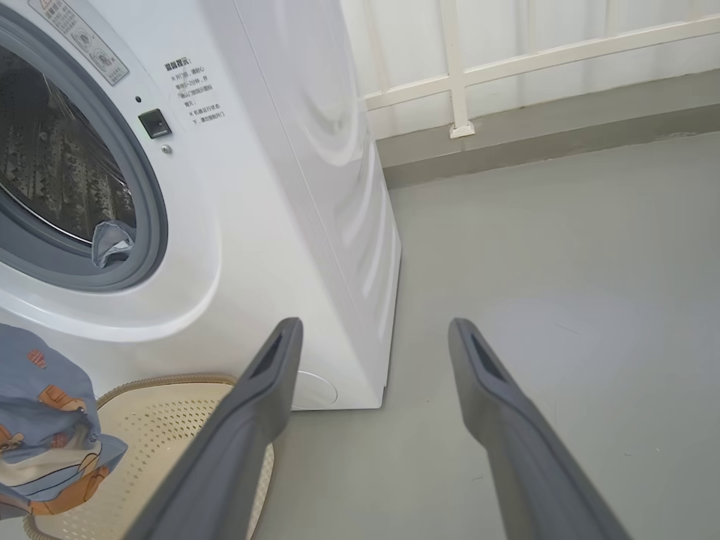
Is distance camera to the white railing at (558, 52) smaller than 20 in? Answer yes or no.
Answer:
No
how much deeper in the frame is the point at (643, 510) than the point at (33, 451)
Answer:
About 2.2 in
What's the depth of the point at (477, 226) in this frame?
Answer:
About 32.3 in
